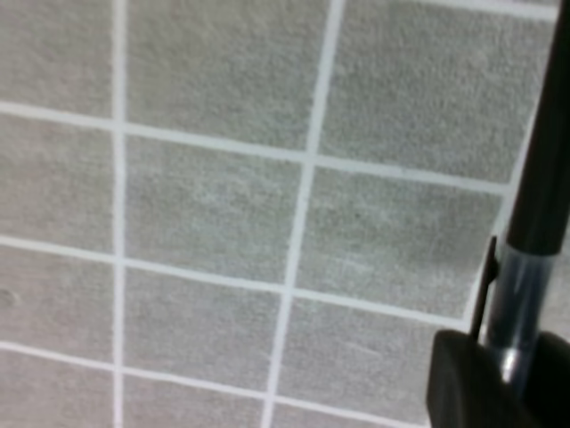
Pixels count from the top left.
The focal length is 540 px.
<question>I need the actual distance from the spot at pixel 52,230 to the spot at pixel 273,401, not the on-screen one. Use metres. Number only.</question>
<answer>0.083</answer>
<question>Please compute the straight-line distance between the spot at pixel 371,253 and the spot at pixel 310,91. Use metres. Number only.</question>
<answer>0.045</answer>
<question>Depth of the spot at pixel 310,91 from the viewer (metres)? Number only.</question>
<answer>0.128</answer>
